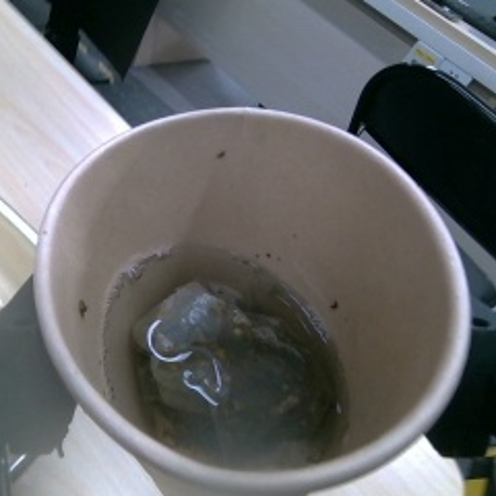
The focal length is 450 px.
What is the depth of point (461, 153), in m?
0.694
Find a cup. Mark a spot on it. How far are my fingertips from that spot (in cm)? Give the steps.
Where the fingertips would meet: at (222, 273), depth ≈ 11.2 cm
Cup: at (244, 180), depth ≈ 11.0 cm
Ahead = object depth − fingertip depth = 11.0 − 11.2 = -0.2 cm
Right of the fingertips ≈ 0.5 cm
Down from the fingertips ≈ -2.3 cm
Straight-line distance = √(ahead² + right² + down²) = √((-0.2)² + 0.5² + (-2.3)²) = 2.4 cm
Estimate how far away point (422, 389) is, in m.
0.067
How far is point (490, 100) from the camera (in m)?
1.134
